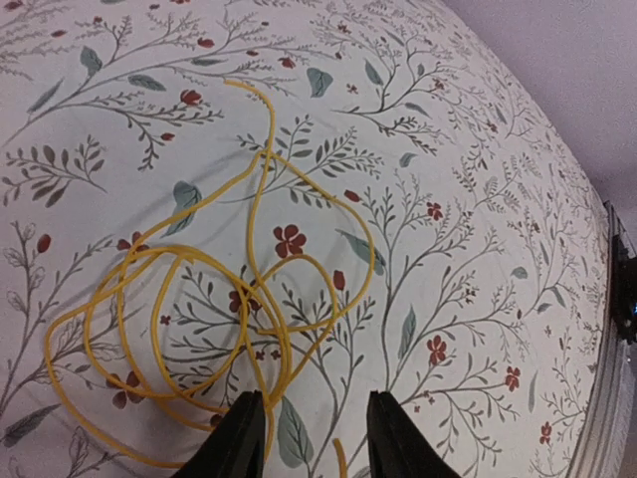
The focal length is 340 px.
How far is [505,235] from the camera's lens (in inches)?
9.33

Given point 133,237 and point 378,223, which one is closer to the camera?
point 133,237

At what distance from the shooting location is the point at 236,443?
66mm

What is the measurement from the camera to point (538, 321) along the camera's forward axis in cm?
21.7

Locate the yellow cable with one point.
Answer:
(199,329)

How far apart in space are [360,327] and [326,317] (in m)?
0.018

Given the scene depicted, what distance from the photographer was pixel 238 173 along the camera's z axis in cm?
15.7

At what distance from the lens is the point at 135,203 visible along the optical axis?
12.9cm

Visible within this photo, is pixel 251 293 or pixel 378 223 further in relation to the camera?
pixel 378 223

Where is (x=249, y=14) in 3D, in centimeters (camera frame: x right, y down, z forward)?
(-5.0, -16.5, 21.6)

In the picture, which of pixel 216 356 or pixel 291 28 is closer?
pixel 216 356

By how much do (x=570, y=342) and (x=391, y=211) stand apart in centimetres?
21.6

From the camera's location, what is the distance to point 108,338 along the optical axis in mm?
104

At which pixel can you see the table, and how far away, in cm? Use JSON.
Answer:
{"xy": [478, 149], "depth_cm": 27.1}

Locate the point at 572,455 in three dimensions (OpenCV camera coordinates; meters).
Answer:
(0.212, 0.182, 0.181)

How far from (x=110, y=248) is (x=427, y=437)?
0.167 metres

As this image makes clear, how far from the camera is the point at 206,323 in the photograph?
0.404 feet

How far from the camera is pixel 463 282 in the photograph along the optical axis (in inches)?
7.63

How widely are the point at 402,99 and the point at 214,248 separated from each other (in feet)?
0.638
